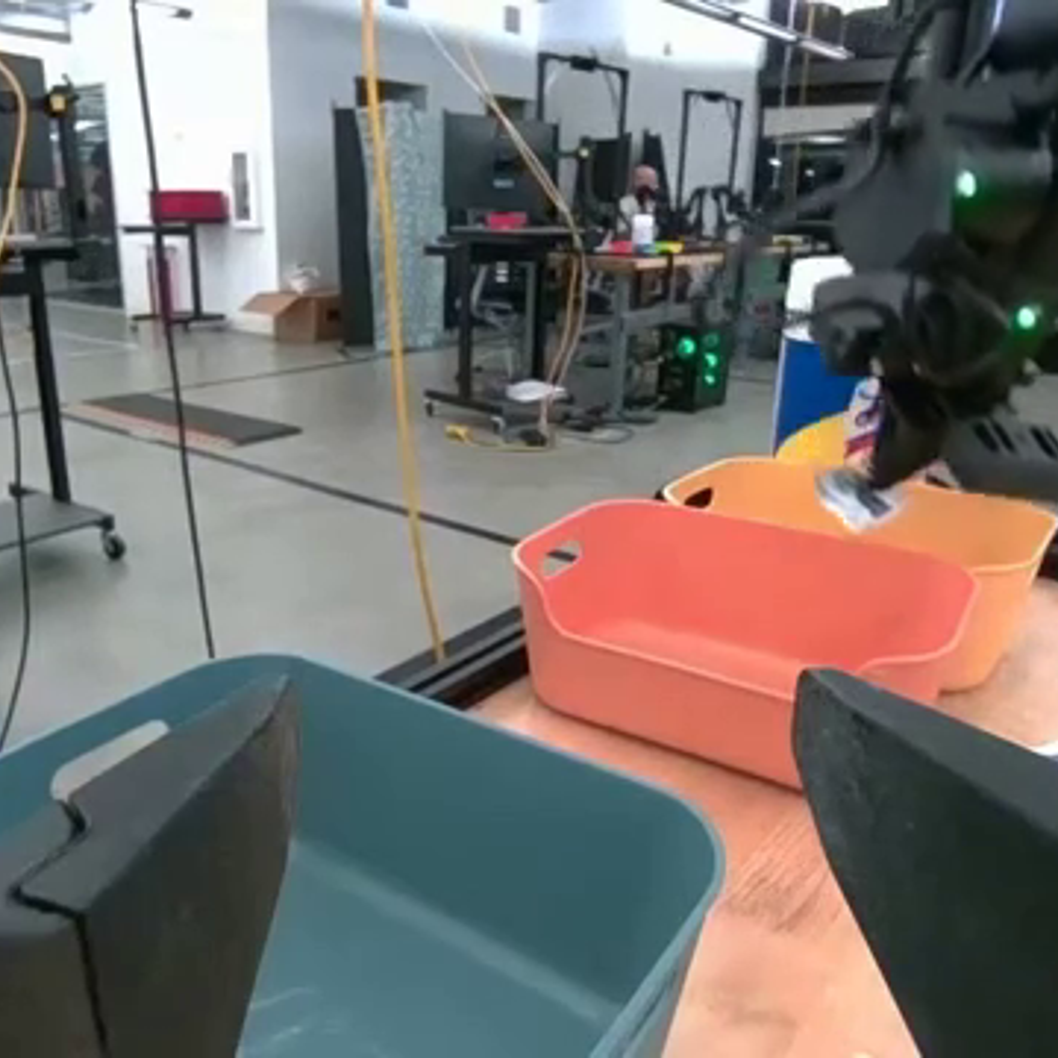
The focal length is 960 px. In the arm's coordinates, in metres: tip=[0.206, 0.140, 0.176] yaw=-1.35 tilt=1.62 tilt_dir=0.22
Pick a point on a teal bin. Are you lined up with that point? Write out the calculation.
Teal bin: at (383, 853)
Going straight down, the gripper lands: below the picture
Offset right in the picture ≈ -0.033 m
Offset up in the picture ≈ 0.200 m
Picture right, in the arm's axes = (cos(yaw), sin(yaw)) = (cos(-1.35), sin(-1.35)) = (0.219, -0.976)
Picture up, in the arm's axes = (-sin(yaw), cos(yaw)) = (0.976, 0.219)
Move = offset right × picture right + offset up × picture up = -0.033 × (0.219, -0.976) + 0.200 × (0.976, 0.219) = (0.188, 0.076) m
Goal = tip + move = (0.206, 0.140) + (0.188, 0.076) = (0.394, 0.216) m
Distance to move = √(0.188² + 0.076²) = 0.203 m
Lined up (within 0.02 m)? 0.203 ≥ 0.02, so no
